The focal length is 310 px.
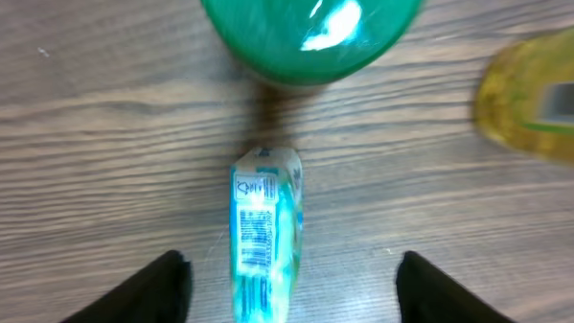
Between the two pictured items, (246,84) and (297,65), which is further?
(246,84)

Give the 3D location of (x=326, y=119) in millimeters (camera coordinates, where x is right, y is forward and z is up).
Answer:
(22, 173, 23)

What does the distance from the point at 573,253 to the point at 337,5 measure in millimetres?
221

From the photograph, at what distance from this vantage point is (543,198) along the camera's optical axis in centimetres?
18.6

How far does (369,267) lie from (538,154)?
0.346 ft

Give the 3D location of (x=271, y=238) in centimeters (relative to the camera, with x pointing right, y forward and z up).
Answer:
(-0.6, 13.0, -3.2)

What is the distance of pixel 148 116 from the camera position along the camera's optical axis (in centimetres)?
16.9

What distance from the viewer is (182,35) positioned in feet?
0.531

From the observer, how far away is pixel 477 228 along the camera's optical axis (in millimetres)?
188

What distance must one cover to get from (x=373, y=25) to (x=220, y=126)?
0.108 meters

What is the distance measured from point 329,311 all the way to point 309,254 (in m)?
0.041

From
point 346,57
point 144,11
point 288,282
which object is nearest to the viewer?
point 346,57

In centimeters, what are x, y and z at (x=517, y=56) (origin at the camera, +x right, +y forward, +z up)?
(11.3, 15.1, 5.1)

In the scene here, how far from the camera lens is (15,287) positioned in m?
0.185

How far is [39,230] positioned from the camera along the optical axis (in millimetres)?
179

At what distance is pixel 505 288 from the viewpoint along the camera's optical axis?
0.196 m

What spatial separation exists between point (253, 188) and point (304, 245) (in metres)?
0.076

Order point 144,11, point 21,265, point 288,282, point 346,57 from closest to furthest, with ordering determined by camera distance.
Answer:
point 346,57 < point 288,282 < point 144,11 < point 21,265

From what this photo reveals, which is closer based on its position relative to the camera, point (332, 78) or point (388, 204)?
point (332, 78)

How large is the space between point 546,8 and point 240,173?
184 millimetres

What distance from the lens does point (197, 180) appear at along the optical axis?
0.177 meters

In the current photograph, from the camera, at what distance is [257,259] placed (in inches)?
5.21

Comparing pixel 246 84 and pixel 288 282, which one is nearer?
pixel 288 282
